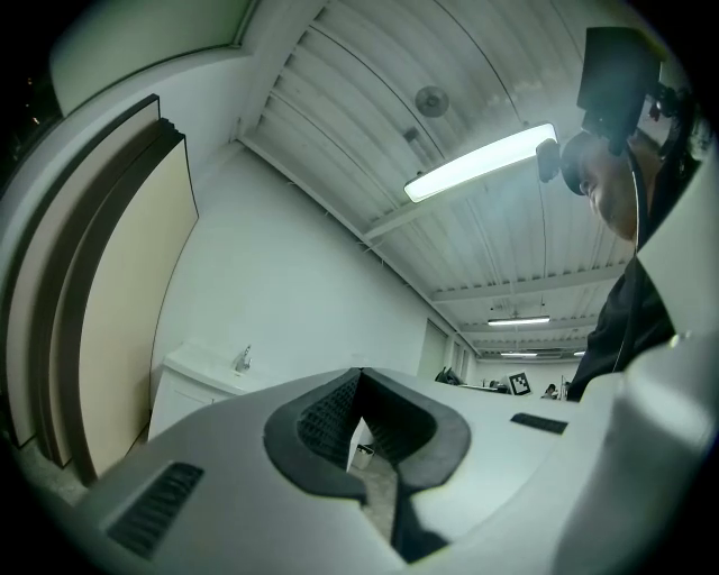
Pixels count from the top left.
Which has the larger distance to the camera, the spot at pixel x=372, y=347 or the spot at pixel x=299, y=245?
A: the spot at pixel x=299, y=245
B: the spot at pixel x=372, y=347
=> B: the spot at pixel x=372, y=347
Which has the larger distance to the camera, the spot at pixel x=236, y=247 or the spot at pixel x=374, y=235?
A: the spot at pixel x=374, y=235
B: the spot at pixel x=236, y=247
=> A: the spot at pixel x=374, y=235
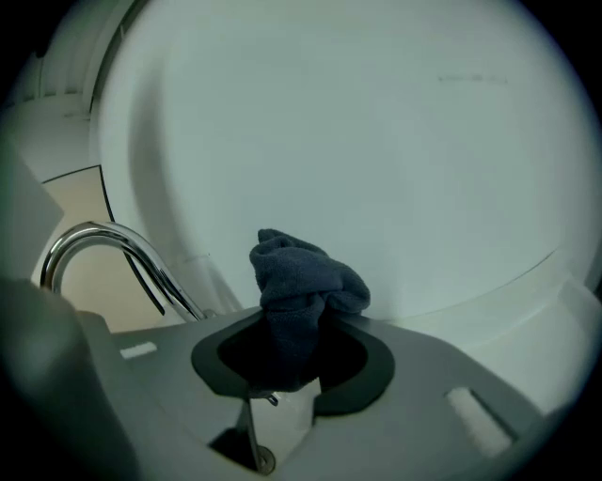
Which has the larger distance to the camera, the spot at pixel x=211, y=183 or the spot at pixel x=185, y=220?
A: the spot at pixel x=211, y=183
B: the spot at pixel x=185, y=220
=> B: the spot at pixel x=185, y=220
